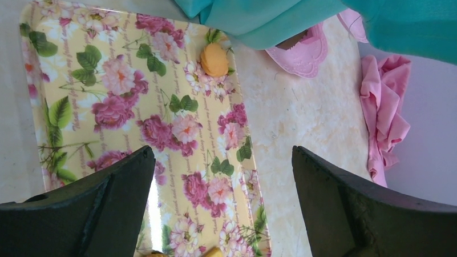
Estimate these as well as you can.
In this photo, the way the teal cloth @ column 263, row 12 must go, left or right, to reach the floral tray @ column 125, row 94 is left.
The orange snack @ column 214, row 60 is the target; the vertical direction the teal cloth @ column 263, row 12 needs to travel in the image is down.
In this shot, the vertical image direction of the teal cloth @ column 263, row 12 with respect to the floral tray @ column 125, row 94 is up.
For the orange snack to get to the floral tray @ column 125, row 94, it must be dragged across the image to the left.
